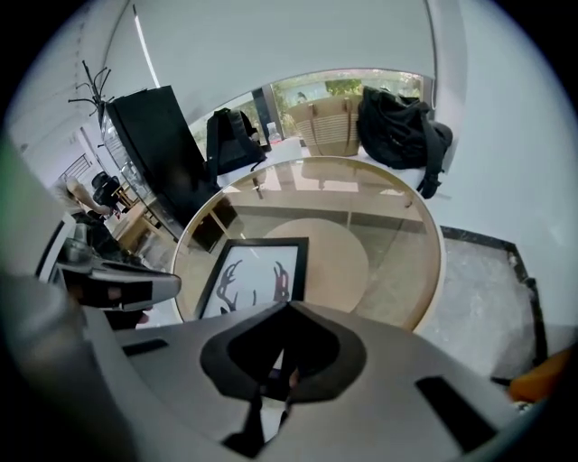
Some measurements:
Say the depth of point (164, 247). Give it in centimetres.
=> 101.0
Is point (212, 207) located more distant from the camera compared to point (223, 287)? Answer yes or no.
=> yes
what is distance of point (251, 141) to the camera
Give it in centimetres.
=> 65.1
Need depth of point (292, 239) from the camera. Give it in centimetres.
=> 21.0
How far is point (179, 259) from me, looking through this camera? Give it in centimetres.
=> 26.4
Camera distance of point (397, 152)? Give it in centimetres.
=> 38.2
